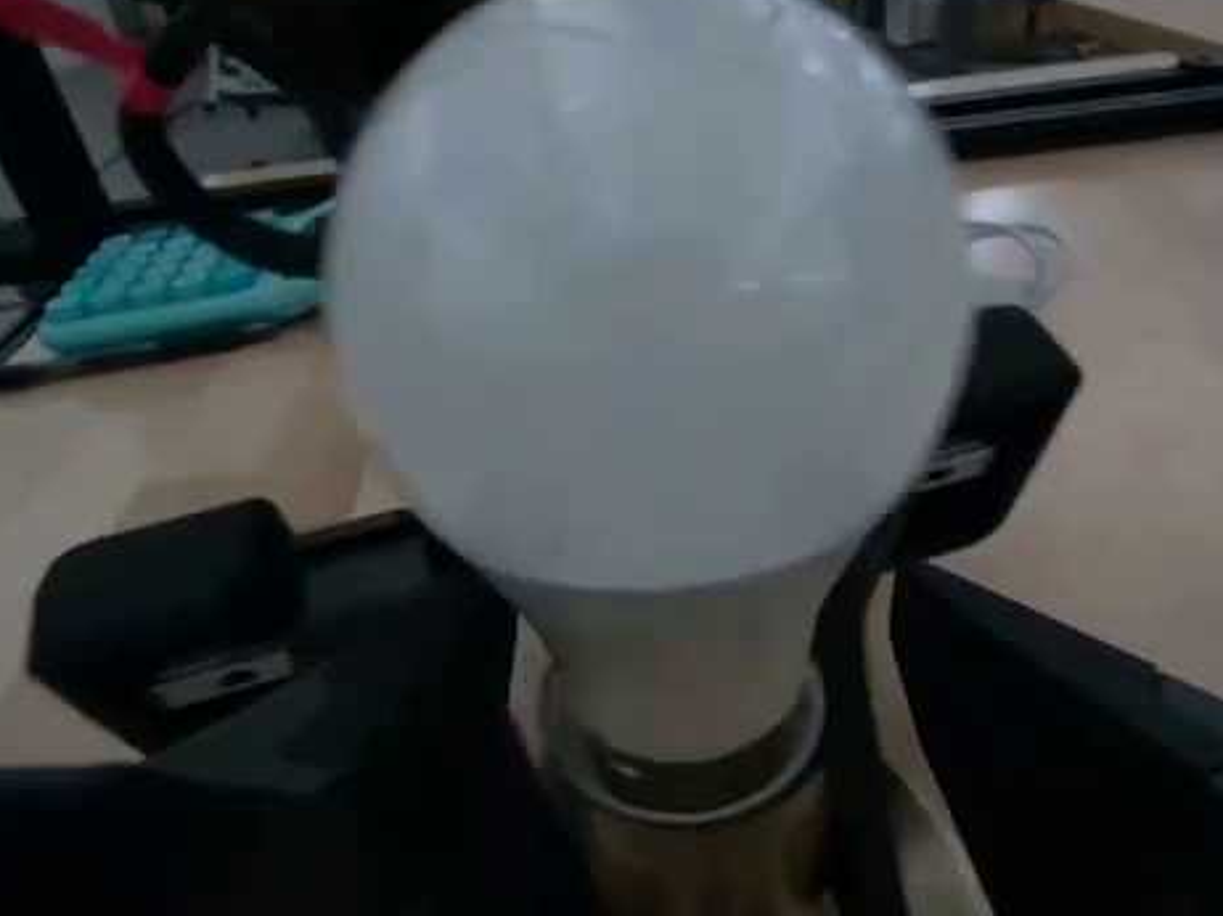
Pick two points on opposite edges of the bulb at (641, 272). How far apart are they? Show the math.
True size ≈ 5.1 cm
Opposite edges: (454, 27), (853, 548)
Size in pixels = √((853 − 454)² + (548 − 27)²) = 656 px
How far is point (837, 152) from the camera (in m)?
0.064
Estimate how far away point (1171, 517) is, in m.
0.243
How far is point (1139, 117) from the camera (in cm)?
48.3
